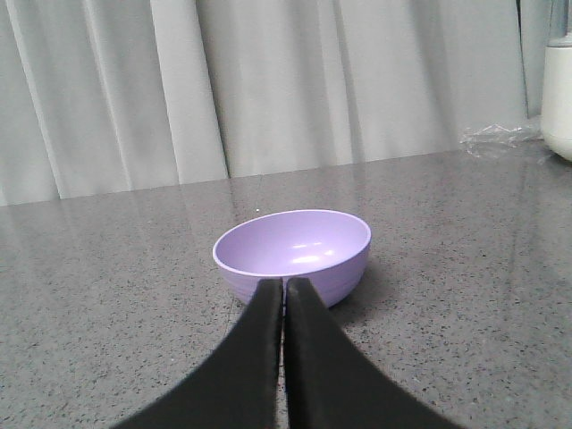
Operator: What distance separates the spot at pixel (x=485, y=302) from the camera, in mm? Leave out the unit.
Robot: 350
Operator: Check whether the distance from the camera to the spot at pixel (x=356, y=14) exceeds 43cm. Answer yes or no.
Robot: Yes
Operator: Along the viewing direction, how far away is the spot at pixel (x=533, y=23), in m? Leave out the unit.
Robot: 0.733
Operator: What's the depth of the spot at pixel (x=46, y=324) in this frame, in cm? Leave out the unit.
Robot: 40.8
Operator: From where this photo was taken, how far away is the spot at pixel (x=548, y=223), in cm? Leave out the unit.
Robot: 47.2
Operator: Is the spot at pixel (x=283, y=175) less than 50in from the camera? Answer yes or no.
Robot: Yes
